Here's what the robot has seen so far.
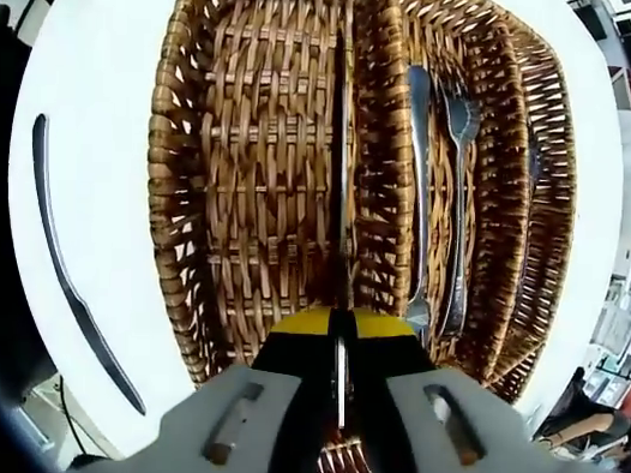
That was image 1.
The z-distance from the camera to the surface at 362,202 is 119 mm.
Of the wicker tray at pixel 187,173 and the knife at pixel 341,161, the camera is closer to the wicker tray.
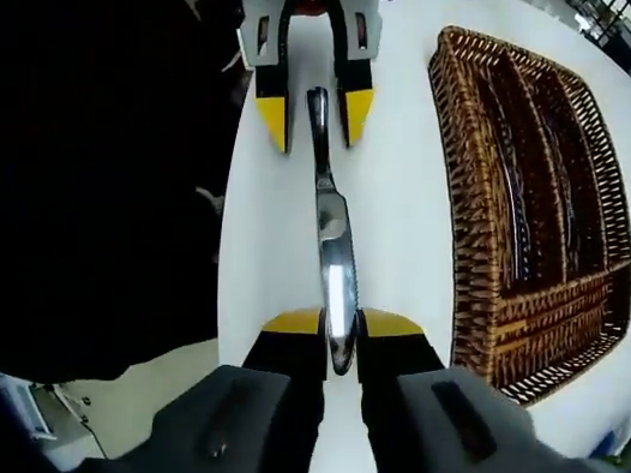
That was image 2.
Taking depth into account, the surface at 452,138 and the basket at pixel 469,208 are 63 mm apart.
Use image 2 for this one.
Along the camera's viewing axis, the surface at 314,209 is 195 mm out.
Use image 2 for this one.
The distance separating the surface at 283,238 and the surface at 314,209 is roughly 32 mm.
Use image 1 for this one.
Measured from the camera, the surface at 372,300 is 118 mm away.
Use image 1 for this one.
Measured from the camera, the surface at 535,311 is 156 mm away.
